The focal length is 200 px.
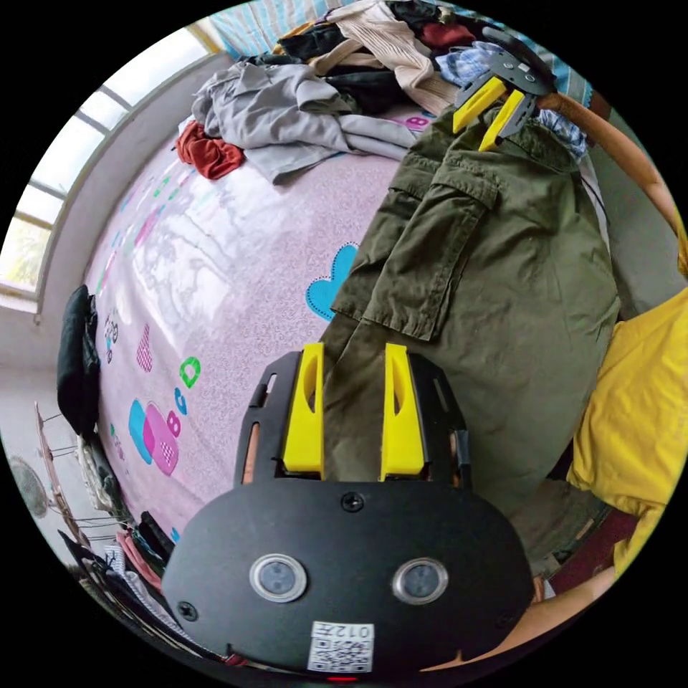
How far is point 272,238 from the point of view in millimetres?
259

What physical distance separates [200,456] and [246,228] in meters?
0.375

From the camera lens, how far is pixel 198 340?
10.62 inches

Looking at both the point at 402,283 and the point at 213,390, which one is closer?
the point at 402,283

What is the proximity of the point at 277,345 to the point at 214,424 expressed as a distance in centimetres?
15.7

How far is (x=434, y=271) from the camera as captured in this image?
0.585 ft

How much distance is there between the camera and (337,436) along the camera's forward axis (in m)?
0.183

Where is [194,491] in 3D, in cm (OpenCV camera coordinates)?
(-27.1, 25.4, 24.8)

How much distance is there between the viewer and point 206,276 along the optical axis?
0.921ft

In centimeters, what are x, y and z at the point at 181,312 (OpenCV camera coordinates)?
(-28.9, -6.6, 28.5)

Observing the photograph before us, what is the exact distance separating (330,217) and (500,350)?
26.1 cm

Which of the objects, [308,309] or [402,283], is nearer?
[402,283]

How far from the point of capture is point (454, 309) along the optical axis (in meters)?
0.173

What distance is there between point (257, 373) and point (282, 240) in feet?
0.614

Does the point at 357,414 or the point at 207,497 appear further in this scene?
the point at 207,497

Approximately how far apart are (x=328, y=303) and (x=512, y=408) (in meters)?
0.223

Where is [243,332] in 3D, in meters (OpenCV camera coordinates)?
(-0.138, -0.024, 0.253)

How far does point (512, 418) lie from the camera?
0.148 m

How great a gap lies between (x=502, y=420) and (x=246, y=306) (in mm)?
329

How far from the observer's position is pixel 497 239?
16.8 centimetres

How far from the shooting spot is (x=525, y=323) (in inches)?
5.98
